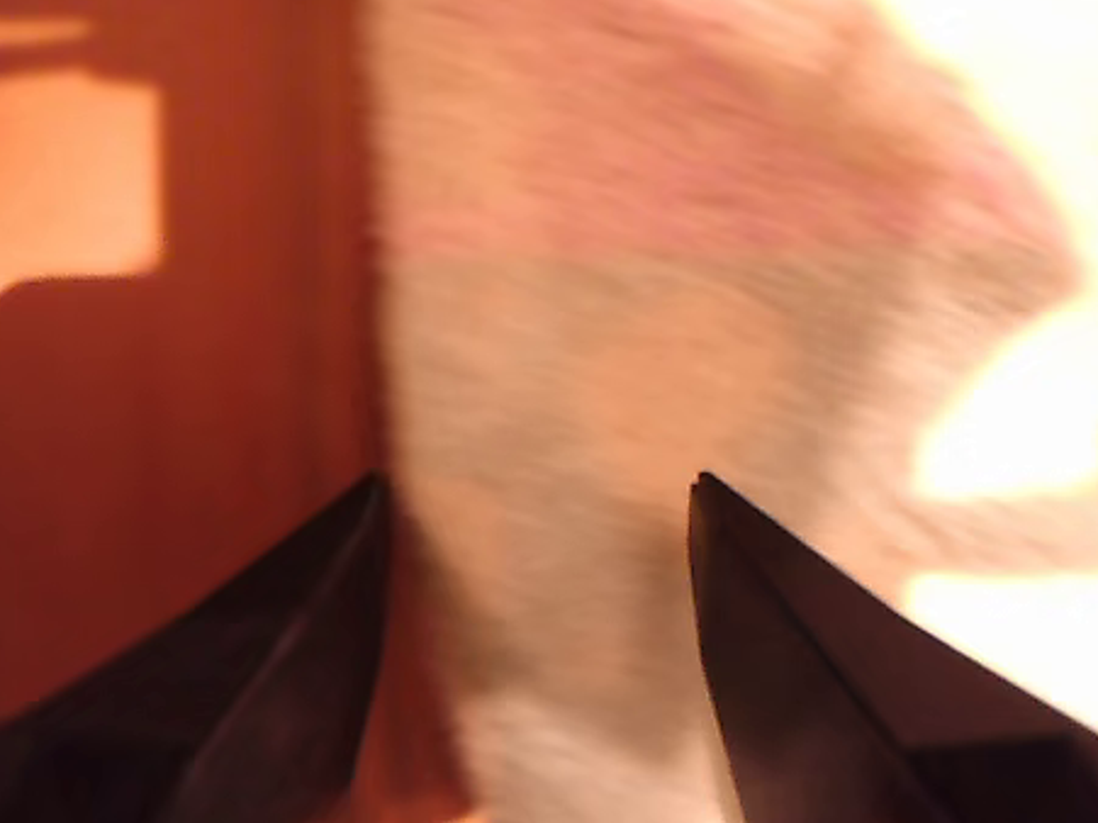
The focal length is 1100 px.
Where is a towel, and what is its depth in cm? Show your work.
Location: (702, 176)
Edge pixels: (382, 337), (1040, 188)
Span in pixels = √((1040 - 382)² + (337 - 188)²) = 675 px
Physical span ≈ 8.9 cm
Depth = focal length × physical span / span in pixels = 1100 × 8.9 / 675 = 14.5 cm
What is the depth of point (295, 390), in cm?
14.2
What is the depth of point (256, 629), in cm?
9.3
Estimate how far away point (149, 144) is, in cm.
13.9
